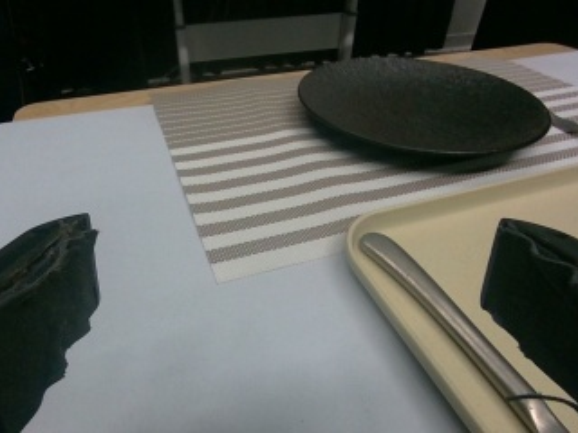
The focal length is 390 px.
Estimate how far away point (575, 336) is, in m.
0.068
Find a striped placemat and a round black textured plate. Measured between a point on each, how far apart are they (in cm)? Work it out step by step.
Striped placemat: pixel (280, 183), depth ≈ 27.9 cm
Round black textured plate: pixel (416, 105), depth ≈ 36.5 cm
Offset in the image plane ≈ 15.5 cm
Depth offset = 36.5 - 27.9 = 8.6 cm
Straight-line distance = √(offset in the image plane² + depth offset²) = √(15.5² + 8.6²) = 17.7 cm
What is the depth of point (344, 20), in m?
1.747
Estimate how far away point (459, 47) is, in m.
2.647
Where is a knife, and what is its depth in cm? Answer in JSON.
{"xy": [378, 248], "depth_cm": 21.5}
